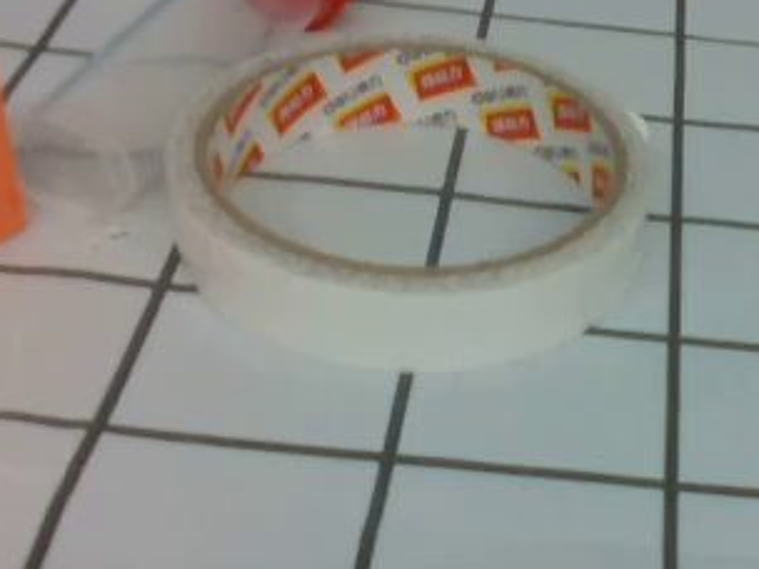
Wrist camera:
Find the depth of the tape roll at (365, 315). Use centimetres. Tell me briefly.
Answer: Relative to the camera, the tape roll at (365, 315) sits at a depth of 27.5 centimetres.
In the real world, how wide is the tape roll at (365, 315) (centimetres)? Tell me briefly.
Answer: The tape roll at (365, 315) is approximately 8.9 centimetres in width.
